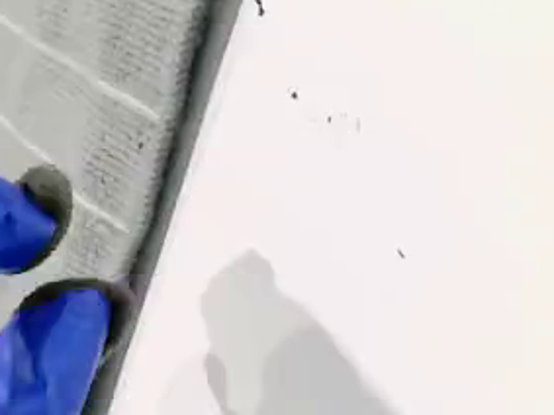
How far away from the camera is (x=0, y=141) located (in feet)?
0.798

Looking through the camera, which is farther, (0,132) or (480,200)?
(0,132)

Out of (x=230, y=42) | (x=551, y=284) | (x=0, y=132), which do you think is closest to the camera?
(x=551, y=284)

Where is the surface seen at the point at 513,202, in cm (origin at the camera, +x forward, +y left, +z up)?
(11.1, -2.8, 0.1)

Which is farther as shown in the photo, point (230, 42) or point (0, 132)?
point (0, 132)

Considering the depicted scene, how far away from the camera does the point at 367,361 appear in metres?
0.127

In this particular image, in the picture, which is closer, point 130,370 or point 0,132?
point 130,370

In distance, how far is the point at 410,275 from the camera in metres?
0.123

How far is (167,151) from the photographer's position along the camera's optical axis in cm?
16.9

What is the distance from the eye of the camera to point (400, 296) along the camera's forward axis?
0.405 feet

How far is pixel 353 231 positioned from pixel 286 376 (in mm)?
26

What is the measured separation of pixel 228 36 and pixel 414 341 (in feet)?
0.232

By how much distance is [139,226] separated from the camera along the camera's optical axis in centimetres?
17.2

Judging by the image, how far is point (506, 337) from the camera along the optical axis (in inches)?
4.34

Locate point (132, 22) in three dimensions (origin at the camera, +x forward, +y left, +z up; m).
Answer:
(0.184, 0.030, 0.039)

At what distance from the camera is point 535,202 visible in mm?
109

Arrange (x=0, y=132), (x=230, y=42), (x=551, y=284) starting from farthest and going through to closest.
(x=0, y=132)
(x=230, y=42)
(x=551, y=284)

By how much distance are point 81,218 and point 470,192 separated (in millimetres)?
102

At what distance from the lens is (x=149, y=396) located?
0.554 feet

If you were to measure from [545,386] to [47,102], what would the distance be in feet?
0.492

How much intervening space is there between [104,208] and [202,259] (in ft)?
0.114

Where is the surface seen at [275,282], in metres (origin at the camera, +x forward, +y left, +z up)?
(0.144, 0.000, -0.012)
